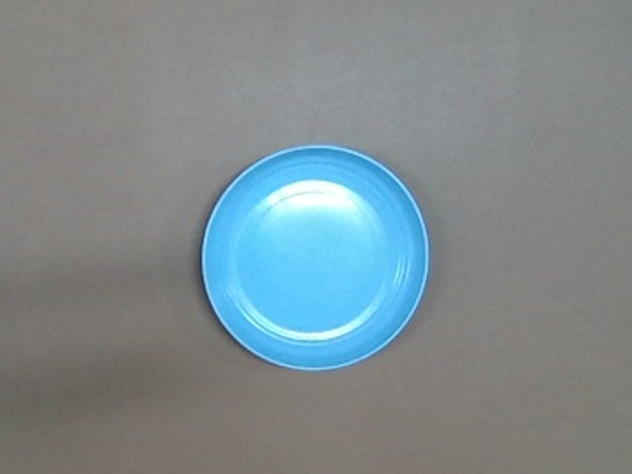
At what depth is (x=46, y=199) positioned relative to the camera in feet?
1.89

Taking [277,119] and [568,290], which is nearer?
[277,119]

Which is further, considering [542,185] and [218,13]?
[542,185]

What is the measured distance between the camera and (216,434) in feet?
2.01

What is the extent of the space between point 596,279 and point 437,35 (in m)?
0.27

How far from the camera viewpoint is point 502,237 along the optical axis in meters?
0.63

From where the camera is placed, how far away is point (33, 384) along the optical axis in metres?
0.59

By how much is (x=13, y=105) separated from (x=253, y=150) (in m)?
0.21

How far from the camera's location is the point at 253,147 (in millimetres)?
596

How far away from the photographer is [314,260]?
608mm

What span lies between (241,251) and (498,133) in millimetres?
252

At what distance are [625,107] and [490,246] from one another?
0.17 meters

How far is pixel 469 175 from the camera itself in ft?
2.04

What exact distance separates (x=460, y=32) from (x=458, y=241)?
0.602ft

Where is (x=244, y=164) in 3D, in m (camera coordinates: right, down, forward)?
(-0.064, -0.064, 0.597)

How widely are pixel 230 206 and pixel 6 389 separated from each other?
267 mm

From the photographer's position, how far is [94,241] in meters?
0.58

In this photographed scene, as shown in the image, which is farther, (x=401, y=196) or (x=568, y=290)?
(x=568, y=290)

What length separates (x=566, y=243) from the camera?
2.098ft

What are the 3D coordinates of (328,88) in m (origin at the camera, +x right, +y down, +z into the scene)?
(0.009, -0.130, 0.601)

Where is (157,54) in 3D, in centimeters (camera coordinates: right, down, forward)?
(-13.8, -15.8, 57.9)
